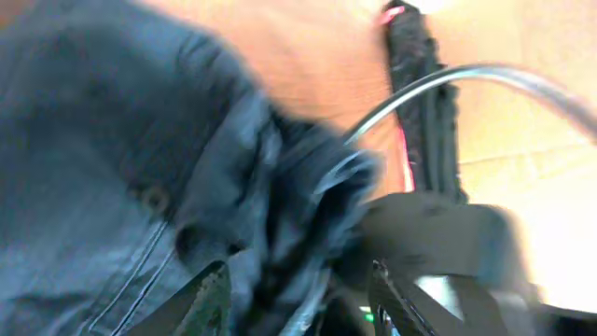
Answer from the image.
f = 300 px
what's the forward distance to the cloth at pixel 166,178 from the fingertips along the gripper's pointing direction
141 millimetres.
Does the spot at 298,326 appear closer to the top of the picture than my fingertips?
No.
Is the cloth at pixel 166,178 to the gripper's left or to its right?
Left.
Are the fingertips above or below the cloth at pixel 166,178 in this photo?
Below.
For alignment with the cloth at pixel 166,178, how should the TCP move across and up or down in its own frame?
106 millimetres left / 41 millimetres down.
